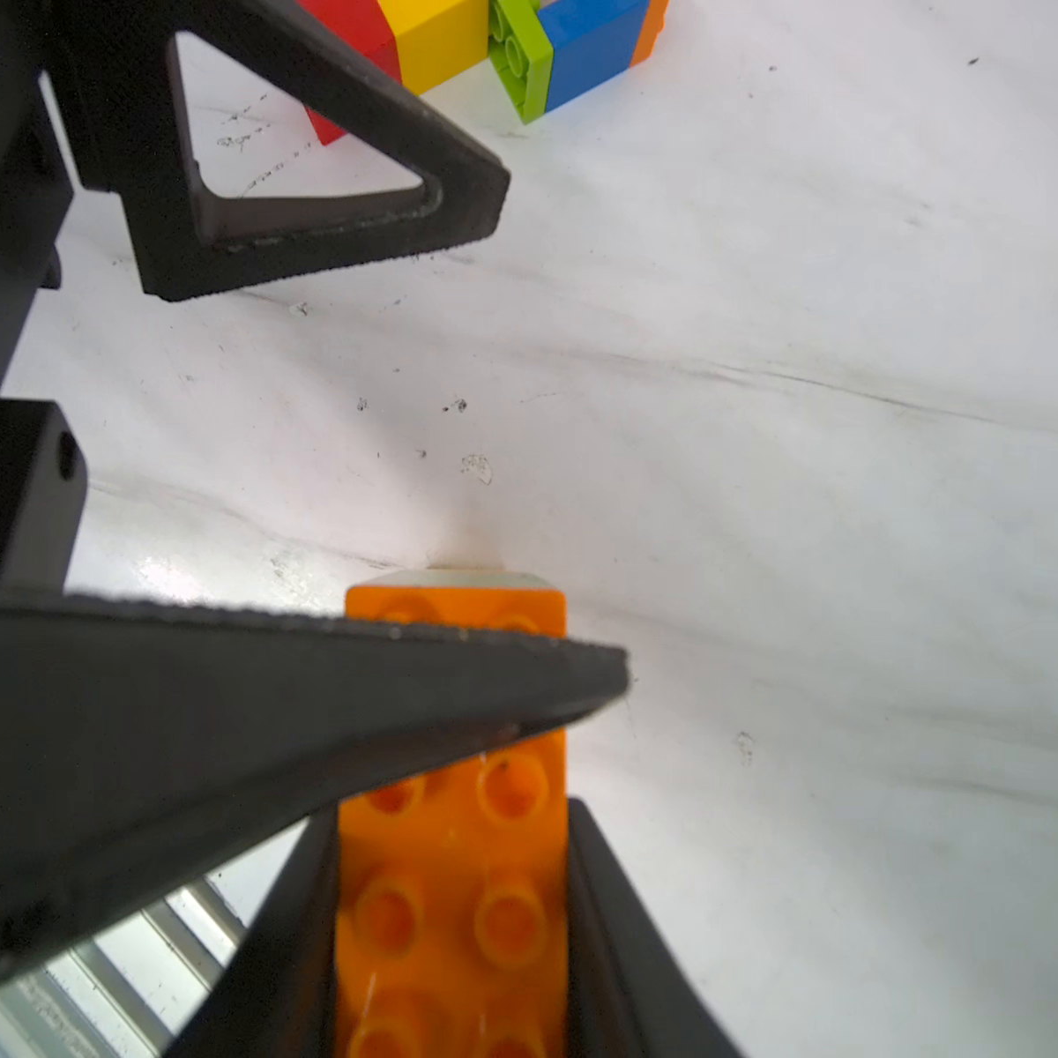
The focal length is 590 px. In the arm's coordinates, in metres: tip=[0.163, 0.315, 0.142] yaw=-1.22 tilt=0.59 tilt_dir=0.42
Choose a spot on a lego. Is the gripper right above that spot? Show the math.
Lego: at (454, 843)
Where the gripper would land: (453, 844)
Gap right in the image ≈ 0.002 m
Gap up in the image ≈ 0.008 m
Image right, in the arm's axes = (cos(yaw), sin(yaw)) = (cos(-1.22), sin(-1.22)) = (0.344, -0.939)
Image up, in the arm's axes = (-sin(yaw), cos(yaw)) = (0.939, 0.344)
Move = gap right × image right + gap up × image up = 0.002 × (0.344, -0.939) + 0.008 × (0.939, 0.344) = (0.008, 0.001) m
New position = tip + move = (0.163, 0.315) + (0.008, 0.001) = (0.171, 0.316) m
Length of the move = √(0.008² + 0.001²) = 0.008 m
Lined up (within 0.02 m)? 0.008 < 0.02, so yes
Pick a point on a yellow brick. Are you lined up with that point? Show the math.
Yellow brick: at (430, 53)
Where the gripper would land: (453, 844)
Gap right in the image ≈ -0.014 m
Gap up in the image ≈ 0.224 m
Image right, in the arm's axes = (cos(yaw), sin(yaw)) = (cos(-1.22), sin(-1.22)) = (0.344, -0.939)
Image up, in the arm's axes = (-sin(yaw), cos(yaw)) = (0.939, 0.344)
Move = gap right × image right + gap up × image up = -0.014 × (0.344, -0.939) + 0.224 × (0.939, 0.344) = (0.206, 0.090) m
New position = tip + move = (0.163, 0.315) + (0.206, 0.090) = (0.369, 0.405) m
Length of the move = √(0.206² + 0.090²) = 0.225 m
Lined up (within 0.02 m)? 0.225 ≥ 0.02, so no
